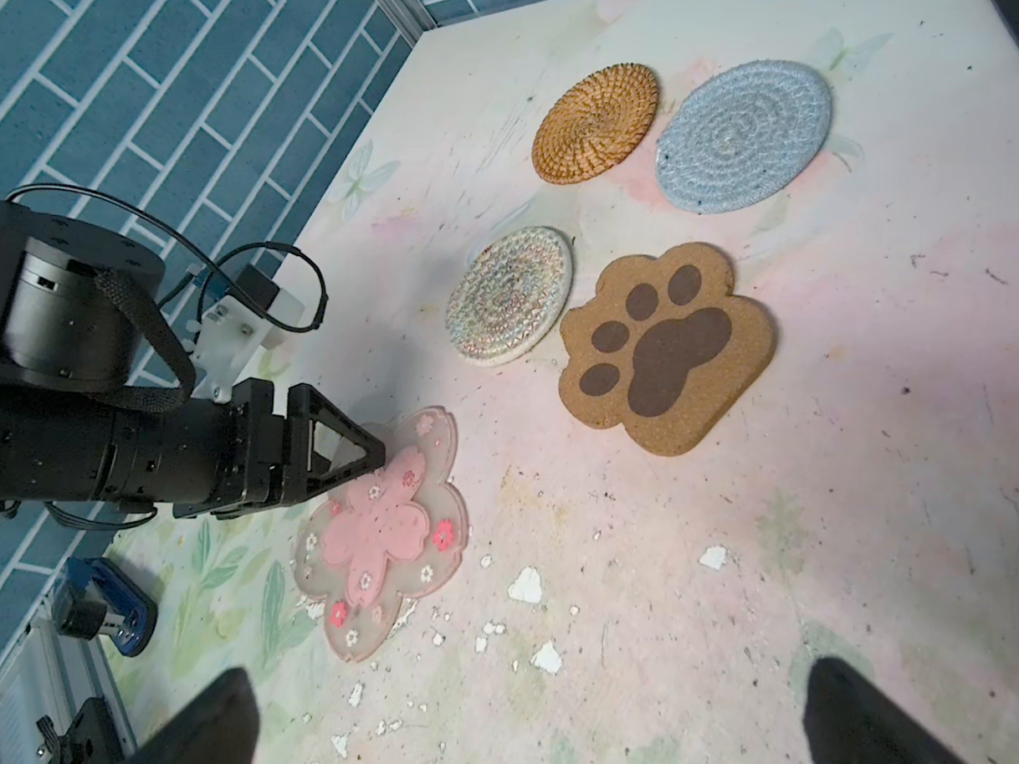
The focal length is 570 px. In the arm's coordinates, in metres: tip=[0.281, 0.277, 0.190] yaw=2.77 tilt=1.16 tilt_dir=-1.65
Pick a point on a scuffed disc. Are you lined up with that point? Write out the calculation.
Scuffed disc: pixel (507, 301)
Going straight down, the gripper lands at: (771, 744)
Offset right in the picture ~ -0.118 m
Offset up in the picture ~ 0.256 m
Picture right, in the arm's axes = (cos(yaw), sin(yaw)) = (cos(2.77), sin(2.77)) = (-0.932, 0.363)
Picture up, in the arm's axes = (-sin(yaw), cos(yaw)) = (-0.363, -0.932)
Move = offset right * picture right + offset up * picture up = -0.118 * (-0.932, 0.363) + 0.256 * (-0.363, -0.932) = (0.017, -0.281) m
New position = tip + move = (0.281, 0.277) + (0.017, -0.281) = (0.298, -0.004) m
Length of the move = sqrt(0.017**2 + (-0.281)**2) = 0.282 m
Lined up (within 0.02 m)? 0.282 >= 0.02, so no
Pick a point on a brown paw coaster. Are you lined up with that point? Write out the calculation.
Brown paw coaster: pixel (669, 343)
Going straight down, the gripper lands at: (771, 744)
Offset right in the picture ~ -0.009 m
Offset up in the picture ~ 0.178 m
Picture right, in the arm's axes = (cos(yaw), sin(yaw)) = (cos(2.77), sin(2.77)) = (-0.932, 0.363)
Picture up, in the arm's axes = (-sin(yaw), cos(yaw)) = (-0.363, -0.932)
Move = offset right * picture right + offset up * picture up = -0.009 * (-0.932, 0.363) + 0.178 * (-0.363, -0.932) = (-0.056, -0.169) m
New position = tip + move = (0.281, 0.277) + (-0.056, -0.169) = (0.225, 0.108) m
Length of the move = sqrt((-0.056)**2 + (-0.169)**2) = 0.178 m
Lined up (within 0.02 m)? 0.178 >= 0.02, so no
